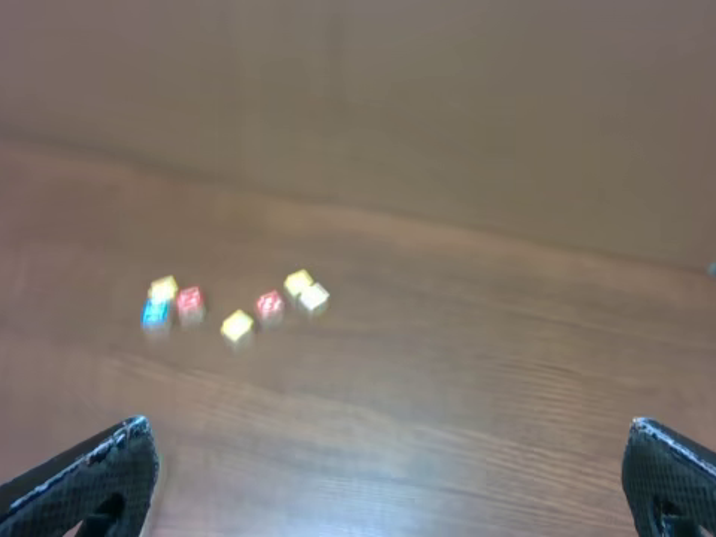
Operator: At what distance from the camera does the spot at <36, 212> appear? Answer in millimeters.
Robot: 818 millimeters
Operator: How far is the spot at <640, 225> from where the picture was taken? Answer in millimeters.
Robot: 746 millimeters
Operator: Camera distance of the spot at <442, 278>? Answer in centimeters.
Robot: 75.0 centimeters
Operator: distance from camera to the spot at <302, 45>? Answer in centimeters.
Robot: 67.2 centimeters
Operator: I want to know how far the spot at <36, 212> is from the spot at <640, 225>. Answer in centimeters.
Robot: 98.1 centimeters
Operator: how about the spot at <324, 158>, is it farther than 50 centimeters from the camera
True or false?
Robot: True
